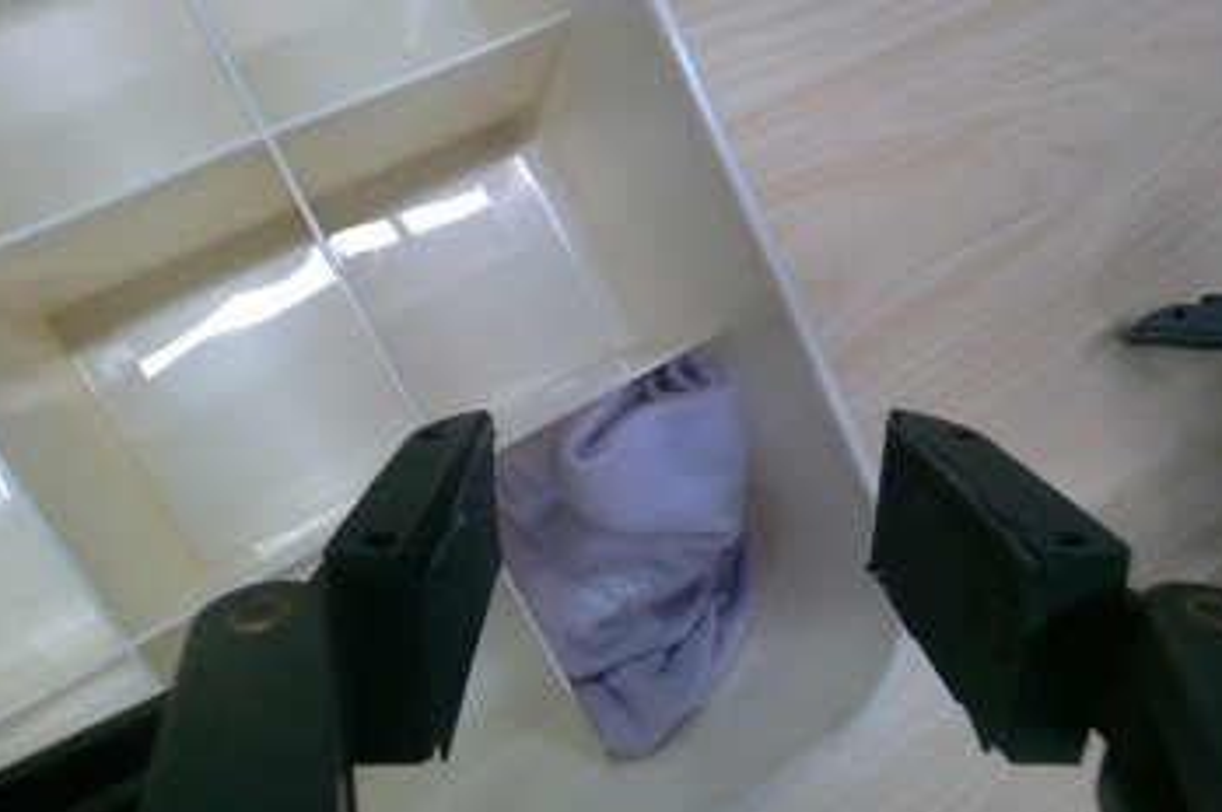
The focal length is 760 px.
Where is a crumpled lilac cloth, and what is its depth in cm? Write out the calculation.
Pixel: (653, 526)
Edges: (536, 623), (743, 513)
Size in the image = √((743 − 536)² + (623 − 513)²) = 234 px
True size ≈ 4.7 cm
Distance = focal length × true size / size in the image = 760 × 4.7 / 234 = 15.3 cm
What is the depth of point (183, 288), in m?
0.161
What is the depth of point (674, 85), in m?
0.117
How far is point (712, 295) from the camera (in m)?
0.140
